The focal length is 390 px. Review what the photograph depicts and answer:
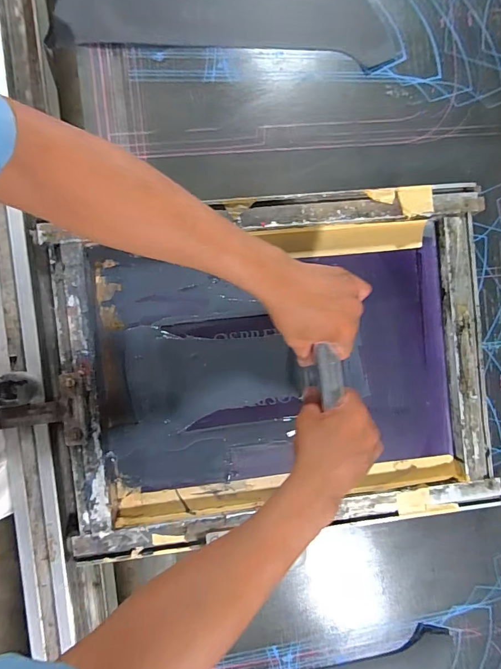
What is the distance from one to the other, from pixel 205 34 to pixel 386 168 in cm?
28.5

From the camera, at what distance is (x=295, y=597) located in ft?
1.618

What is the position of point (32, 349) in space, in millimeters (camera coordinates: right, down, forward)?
(-258, 21, 477)

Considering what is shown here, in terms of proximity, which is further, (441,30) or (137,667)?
(441,30)

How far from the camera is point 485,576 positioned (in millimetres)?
503

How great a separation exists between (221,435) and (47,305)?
0.883 ft

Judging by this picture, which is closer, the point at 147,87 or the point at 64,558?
the point at 64,558

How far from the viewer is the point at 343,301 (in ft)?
1.216

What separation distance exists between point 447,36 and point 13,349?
0.707 m

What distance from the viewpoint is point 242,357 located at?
509mm

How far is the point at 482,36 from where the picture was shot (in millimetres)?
549

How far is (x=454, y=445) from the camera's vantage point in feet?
1.636

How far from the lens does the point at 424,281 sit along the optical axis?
20.67 inches

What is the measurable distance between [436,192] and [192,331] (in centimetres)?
36.5

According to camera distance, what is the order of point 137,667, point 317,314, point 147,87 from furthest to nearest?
point 147,87
point 317,314
point 137,667

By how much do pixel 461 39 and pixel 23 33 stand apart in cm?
57.5

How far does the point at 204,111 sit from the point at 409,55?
0.287m

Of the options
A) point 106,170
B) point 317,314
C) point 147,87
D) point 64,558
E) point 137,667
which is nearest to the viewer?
point 137,667

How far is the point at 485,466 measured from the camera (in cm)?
48.5

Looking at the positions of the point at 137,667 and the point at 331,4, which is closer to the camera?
the point at 137,667

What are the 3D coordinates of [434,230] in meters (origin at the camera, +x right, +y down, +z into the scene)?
(0.249, -0.137, 0.521)

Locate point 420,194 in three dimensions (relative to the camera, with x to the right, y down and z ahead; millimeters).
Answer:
(220, -179, 503)

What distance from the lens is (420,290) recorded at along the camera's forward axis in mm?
527
